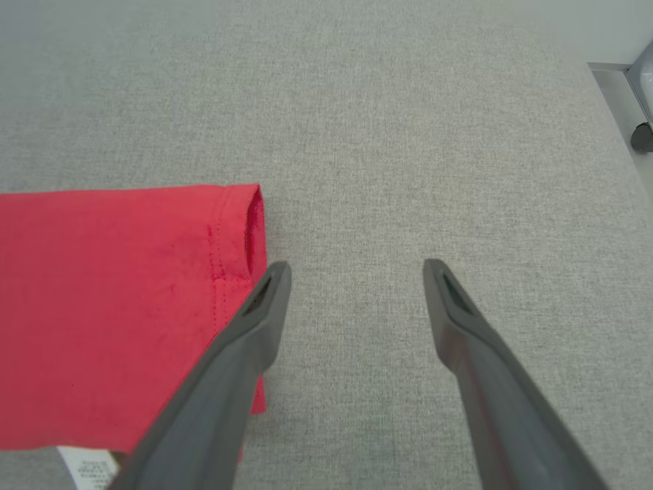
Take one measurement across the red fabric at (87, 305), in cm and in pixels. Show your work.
Physical size ≈ 11.7 cm
Opposite edges: (87, 191), (87, 446)
Size in pixels = 446 - 191 = 255 px
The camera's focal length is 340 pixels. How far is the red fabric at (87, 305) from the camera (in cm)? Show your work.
Distance = focal length * physical size / size in pixels = 340 * 11.7 / 255 = 15.6 cm
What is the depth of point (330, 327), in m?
0.17
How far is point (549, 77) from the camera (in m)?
0.26
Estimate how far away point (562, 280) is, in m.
0.18
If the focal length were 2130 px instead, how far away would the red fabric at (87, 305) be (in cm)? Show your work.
Distance = focal length * physical size / size in pixels = 2130 * 11.7 / 255 = 97.7 cm
